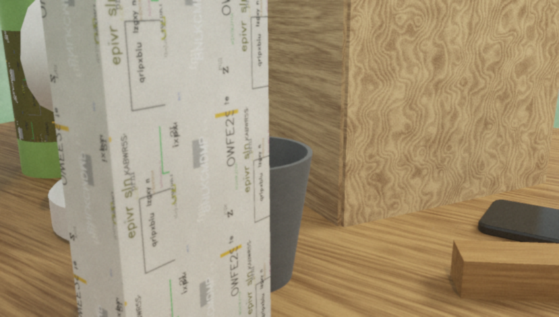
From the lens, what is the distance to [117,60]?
0.648 ft

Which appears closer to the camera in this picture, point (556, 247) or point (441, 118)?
point (556, 247)

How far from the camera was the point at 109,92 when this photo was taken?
0.20 m

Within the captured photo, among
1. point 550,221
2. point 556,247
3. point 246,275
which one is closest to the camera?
point 246,275

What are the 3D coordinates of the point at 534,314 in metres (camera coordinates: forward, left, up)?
(0.322, -0.154, -0.094)

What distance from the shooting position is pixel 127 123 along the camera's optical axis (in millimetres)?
206

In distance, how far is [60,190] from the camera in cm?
43.6

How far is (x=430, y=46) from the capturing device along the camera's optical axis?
443mm

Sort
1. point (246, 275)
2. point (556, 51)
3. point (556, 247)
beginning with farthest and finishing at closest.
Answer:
point (556, 51) > point (556, 247) > point (246, 275)

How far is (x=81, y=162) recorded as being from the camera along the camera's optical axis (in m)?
0.22

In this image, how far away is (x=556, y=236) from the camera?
1.348ft

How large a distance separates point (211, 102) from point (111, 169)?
57 millimetres

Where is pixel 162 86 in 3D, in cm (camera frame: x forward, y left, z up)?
(21.6, 4.7, 2.9)

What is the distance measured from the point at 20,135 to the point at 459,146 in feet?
1.49

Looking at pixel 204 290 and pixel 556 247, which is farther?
pixel 556 247

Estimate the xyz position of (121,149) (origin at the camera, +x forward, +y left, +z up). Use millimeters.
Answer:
(206, 61, 3)

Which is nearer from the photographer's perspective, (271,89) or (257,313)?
(257,313)

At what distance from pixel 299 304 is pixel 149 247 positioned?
0.458 ft

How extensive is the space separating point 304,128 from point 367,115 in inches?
2.71

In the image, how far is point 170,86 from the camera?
0.22m

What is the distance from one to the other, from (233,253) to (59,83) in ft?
0.38

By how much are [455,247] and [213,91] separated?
208mm

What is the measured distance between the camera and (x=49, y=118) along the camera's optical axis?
1.842 feet
